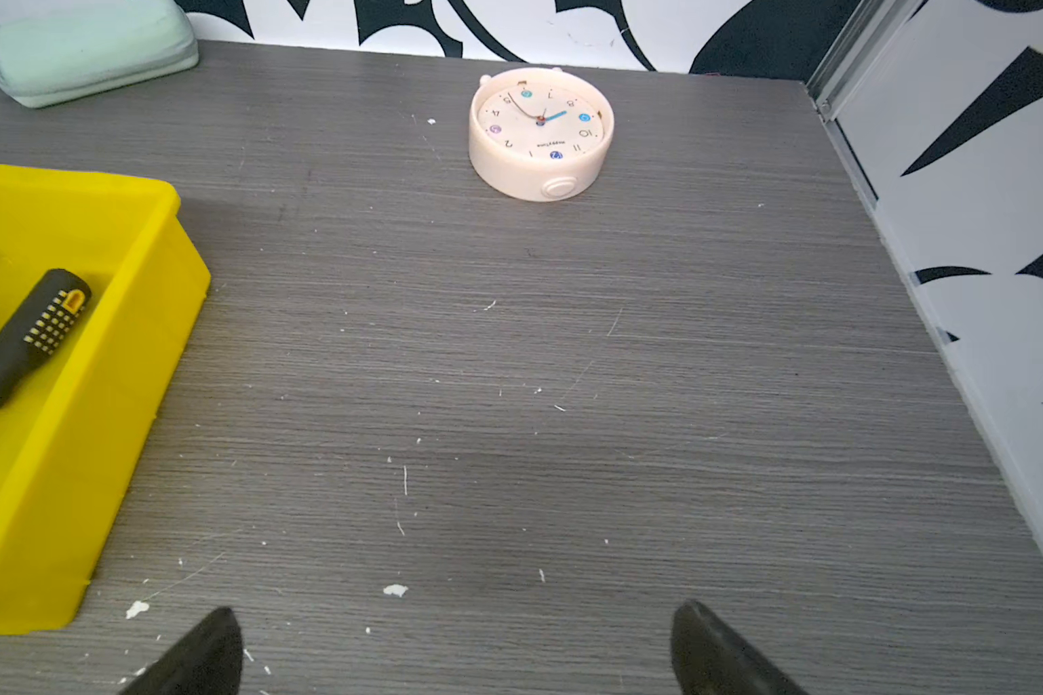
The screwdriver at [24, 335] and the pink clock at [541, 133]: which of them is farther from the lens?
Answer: pink clock
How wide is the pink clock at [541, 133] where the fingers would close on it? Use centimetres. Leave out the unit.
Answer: 11.6
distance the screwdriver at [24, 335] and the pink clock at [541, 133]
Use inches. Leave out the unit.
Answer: 15.1
